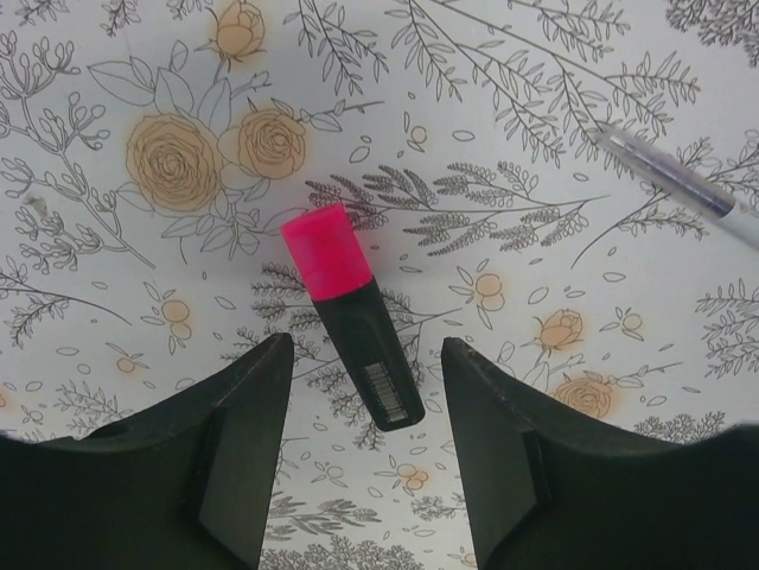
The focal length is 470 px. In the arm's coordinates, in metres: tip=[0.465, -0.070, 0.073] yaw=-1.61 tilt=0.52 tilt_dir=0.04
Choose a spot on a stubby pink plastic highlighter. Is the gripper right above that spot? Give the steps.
Stubby pink plastic highlighter: pixel (320, 238)
Spot straight below the gripper: (371, 301)
Gap right in the image ≈ -0.019 m
Gap up in the image ≈ 0.025 m
Image right, in the arm's axes = (cos(yaw), sin(yaw)) = (cos(-1.61), sin(-1.61)) = (-0.039, -0.999)
Image up, in the arm's axes = (-sin(yaw), cos(yaw)) = (0.999, -0.039)
Move = gap right · image right + gap up · image up = -0.019 · (-0.039, -0.999) + 0.025 · (0.999, -0.039) = (0.026, 0.018) m
Target = tip + move = (0.465, -0.070) + (0.026, 0.018) = (0.491, -0.052) m
Length of the move = √(0.026² + 0.018²) = 0.032 m
Lined up (within 0.02 m)? 0.032 ≥ 0.02, so no
